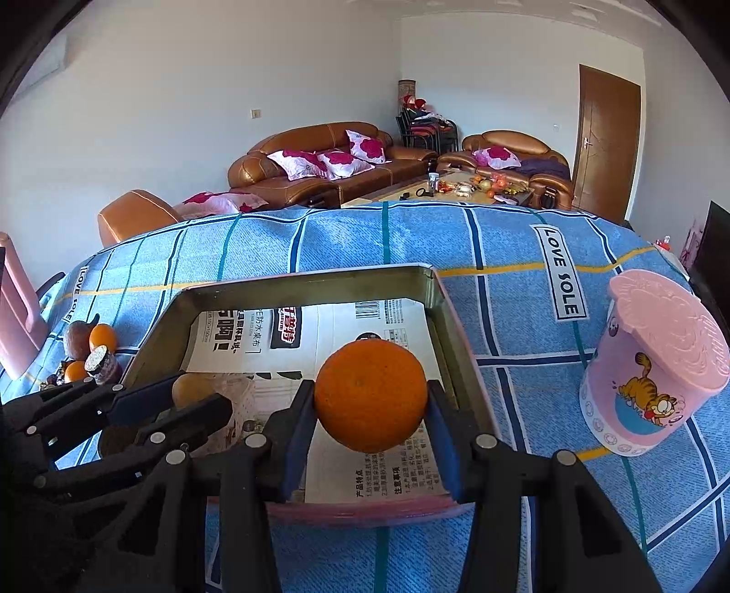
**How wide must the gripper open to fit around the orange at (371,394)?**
A gripper closing on the orange at (371,394) needs an opening of about 4.3 centimeters.

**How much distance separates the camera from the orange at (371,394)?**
From the lens, the orange at (371,394) is about 9.6 centimeters away.

